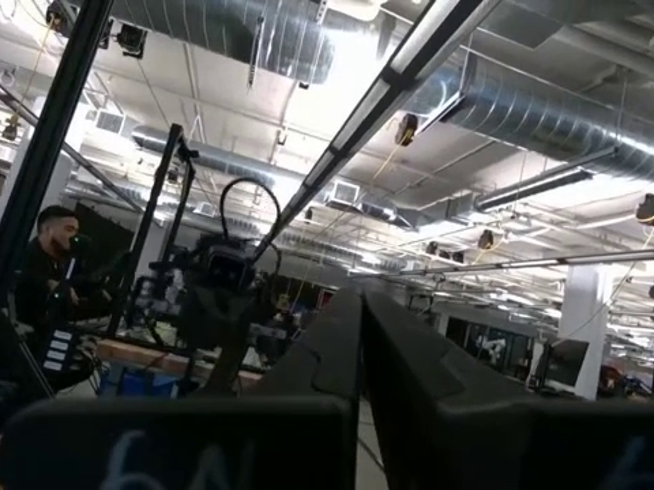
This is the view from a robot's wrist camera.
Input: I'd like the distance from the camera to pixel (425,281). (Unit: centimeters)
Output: roughly 499.3 cm
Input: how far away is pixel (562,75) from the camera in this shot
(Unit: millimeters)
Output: roughly 2431 mm
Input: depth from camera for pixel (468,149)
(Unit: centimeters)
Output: roughly 356.6 cm
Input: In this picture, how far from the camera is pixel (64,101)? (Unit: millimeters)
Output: roughly 693 mm
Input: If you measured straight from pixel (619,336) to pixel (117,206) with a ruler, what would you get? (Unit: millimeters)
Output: roughly 5389 mm
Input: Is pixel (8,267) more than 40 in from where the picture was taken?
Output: no
